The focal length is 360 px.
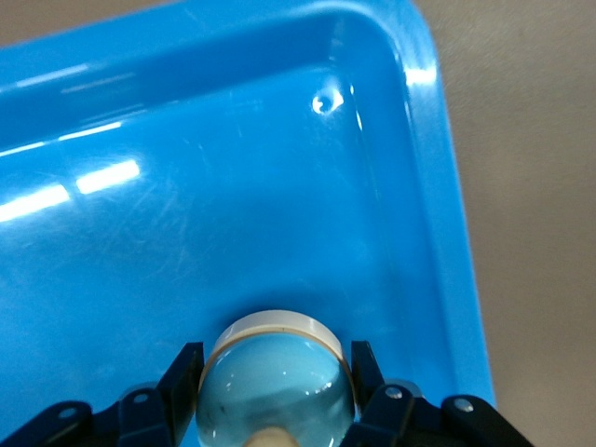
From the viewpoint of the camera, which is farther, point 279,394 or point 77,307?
point 77,307

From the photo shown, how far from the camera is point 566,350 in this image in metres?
0.18

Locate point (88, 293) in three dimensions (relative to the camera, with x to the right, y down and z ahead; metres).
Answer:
(-0.099, 0.032, 0.166)

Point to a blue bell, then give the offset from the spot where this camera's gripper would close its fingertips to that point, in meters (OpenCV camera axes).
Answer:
(277, 396), offset (0.004, -0.003, -0.046)

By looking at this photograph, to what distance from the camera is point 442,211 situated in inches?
5.28

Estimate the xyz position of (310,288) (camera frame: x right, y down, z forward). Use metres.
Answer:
(0.005, 0.029, 0.168)

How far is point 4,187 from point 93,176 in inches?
1.53

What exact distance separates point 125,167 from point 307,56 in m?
0.09

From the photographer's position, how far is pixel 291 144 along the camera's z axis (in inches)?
6.10

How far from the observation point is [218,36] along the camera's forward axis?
0.388 feet

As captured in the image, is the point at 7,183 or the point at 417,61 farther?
the point at 7,183

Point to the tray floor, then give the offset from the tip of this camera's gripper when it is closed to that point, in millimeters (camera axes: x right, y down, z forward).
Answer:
[233,186], offset (-19, -77, -5)

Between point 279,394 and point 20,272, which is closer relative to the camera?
point 279,394

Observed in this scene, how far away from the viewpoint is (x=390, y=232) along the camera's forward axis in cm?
15.8

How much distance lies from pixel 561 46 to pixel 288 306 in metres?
0.17

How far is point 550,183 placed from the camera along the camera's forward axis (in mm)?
166

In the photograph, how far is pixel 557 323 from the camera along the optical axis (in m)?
0.18

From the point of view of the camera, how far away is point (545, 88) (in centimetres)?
15.7

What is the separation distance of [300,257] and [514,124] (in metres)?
0.11
